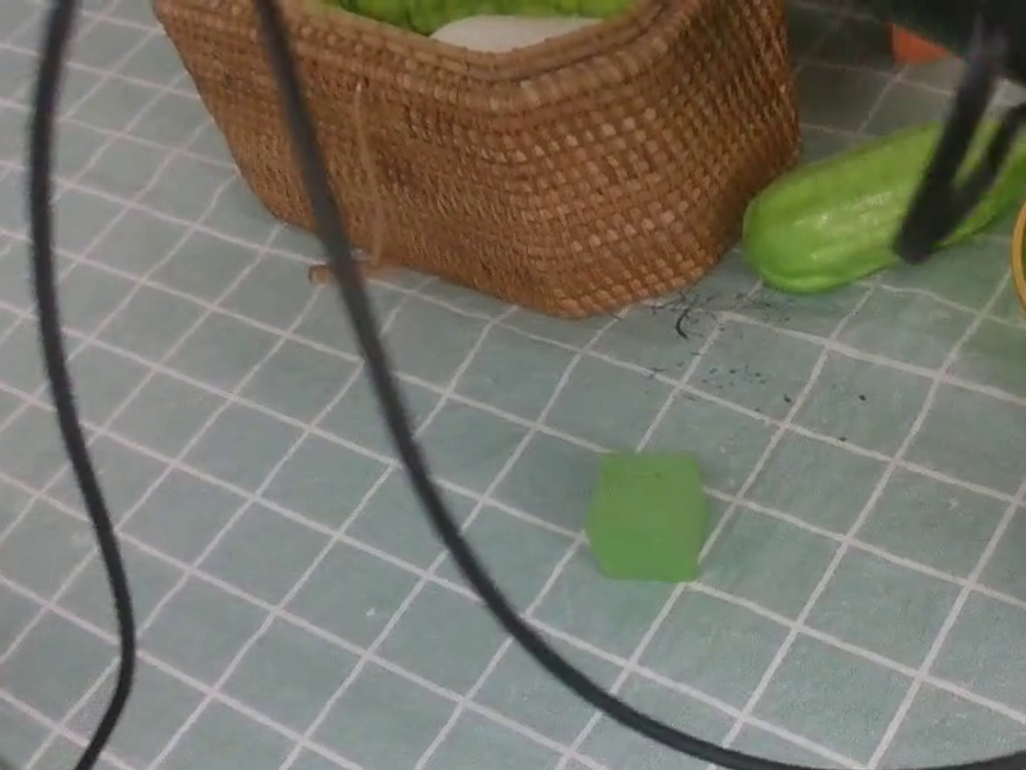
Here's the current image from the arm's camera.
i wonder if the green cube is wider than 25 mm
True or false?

true

